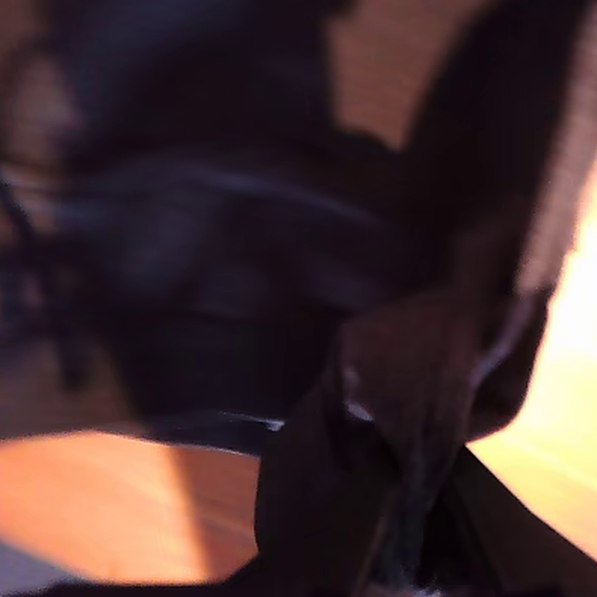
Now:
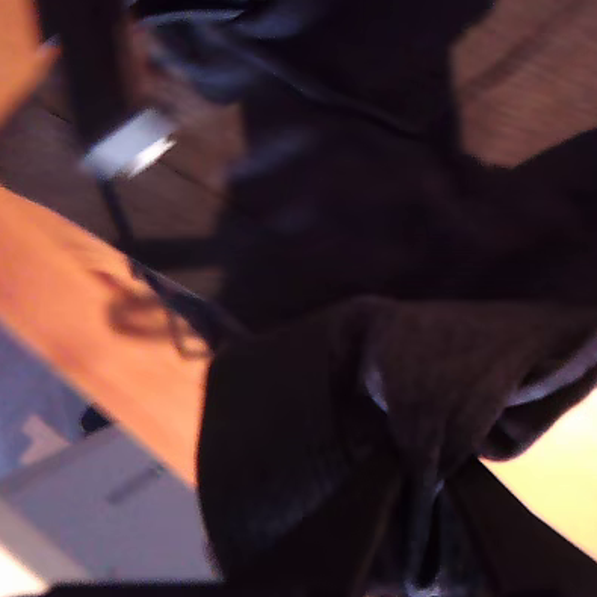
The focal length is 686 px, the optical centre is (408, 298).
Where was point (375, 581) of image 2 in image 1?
on the gripper
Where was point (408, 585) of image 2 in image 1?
on the gripper
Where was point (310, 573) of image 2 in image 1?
on the gripper
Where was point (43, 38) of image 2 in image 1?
moved
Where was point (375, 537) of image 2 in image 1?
on the gripper
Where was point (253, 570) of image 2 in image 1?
on the gripper
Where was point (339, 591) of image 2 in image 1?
on the gripper
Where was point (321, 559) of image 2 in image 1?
on the gripper
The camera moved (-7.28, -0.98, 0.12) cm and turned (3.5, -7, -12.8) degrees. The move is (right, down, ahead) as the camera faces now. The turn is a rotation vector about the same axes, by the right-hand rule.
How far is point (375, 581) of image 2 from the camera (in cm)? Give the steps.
Match in image 1: it moves with the camera, so can't triangulate
Estimated depth ≈ 8.9 cm
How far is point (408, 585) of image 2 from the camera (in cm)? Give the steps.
Match in image 1: it moves with the camera, so can't triangulate
Estimated depth ≈ 10.6 cm
